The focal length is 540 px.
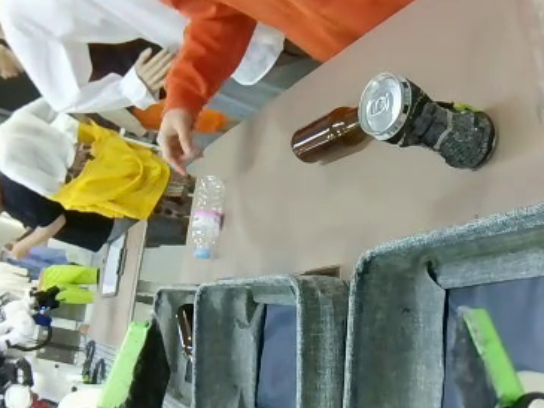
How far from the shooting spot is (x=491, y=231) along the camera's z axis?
14.60 inches

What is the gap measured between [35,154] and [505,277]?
2374mm

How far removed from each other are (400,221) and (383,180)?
66mm

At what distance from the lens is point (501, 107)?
1.579ft

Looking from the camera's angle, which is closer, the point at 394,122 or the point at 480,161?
the point at 394,122

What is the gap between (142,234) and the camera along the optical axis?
2584mm

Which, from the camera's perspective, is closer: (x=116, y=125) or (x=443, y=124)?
(x=443, y=124)

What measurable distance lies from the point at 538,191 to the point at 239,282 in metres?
0.392

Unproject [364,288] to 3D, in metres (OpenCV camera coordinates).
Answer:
(0.084, 0.077, 0.486)

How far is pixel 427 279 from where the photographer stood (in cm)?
50.0

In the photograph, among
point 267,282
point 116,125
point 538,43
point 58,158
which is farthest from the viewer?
point 116,125

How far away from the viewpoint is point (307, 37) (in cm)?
81.3

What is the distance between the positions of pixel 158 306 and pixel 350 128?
2.110ft

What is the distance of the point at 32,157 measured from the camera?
236.3 centimetres

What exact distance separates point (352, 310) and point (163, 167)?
95.52 inches

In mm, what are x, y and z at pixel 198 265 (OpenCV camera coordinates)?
(-159, 134, 1165)

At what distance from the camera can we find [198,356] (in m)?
0.776

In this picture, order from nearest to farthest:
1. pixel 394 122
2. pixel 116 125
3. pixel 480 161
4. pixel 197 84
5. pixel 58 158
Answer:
pixel 394 122 < pixel 480 161 < pixel 197 84 < pixel 58 158 < pixel 116 125

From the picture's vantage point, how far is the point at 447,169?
1.760ft

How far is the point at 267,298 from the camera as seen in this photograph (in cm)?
77.0

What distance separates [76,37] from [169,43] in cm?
22.4

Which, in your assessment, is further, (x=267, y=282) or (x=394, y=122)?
(x=267, y=282)

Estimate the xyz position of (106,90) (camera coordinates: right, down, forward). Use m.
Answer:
(-0.409, -0.278, 1.275)
